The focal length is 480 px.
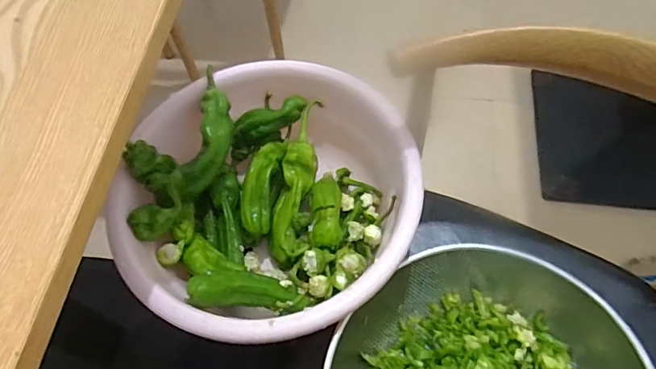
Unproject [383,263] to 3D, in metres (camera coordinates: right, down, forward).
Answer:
(0.055, 0.079, 0.480)

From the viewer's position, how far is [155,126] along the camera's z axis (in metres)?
0.595

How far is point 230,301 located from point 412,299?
21.8cm

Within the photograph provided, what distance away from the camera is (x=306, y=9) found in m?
1.875

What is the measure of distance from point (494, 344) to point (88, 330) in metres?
0.445

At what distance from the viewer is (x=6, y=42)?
39.4cm

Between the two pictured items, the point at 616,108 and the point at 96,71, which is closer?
the point at 96,71

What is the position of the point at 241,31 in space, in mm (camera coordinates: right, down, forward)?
(-335, -594, 1865)

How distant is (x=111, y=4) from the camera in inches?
16.70

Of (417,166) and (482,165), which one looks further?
(482,165)

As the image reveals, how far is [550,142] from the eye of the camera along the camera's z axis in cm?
115.8

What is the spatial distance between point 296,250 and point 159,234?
0.525 ft

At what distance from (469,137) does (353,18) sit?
81.5cm

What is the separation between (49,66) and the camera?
1.249 ft

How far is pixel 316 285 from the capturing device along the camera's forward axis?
527mm

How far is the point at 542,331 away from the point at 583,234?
621 millimetres

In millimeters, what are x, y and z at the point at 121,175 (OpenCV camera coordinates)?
(-228, -10, 532)

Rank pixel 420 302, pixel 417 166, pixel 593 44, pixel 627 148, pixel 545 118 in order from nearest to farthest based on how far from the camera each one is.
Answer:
pixel 593 44 < pixel 417 166 < pixel 420 302 < pixel 627 148 < pixel 545 118

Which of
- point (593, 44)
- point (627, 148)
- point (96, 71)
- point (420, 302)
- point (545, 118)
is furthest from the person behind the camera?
point (545, 118)

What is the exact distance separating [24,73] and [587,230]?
1068mm

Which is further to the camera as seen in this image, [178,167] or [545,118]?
[545,118]

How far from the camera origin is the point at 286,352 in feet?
2.037

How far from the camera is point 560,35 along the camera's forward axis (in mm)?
448
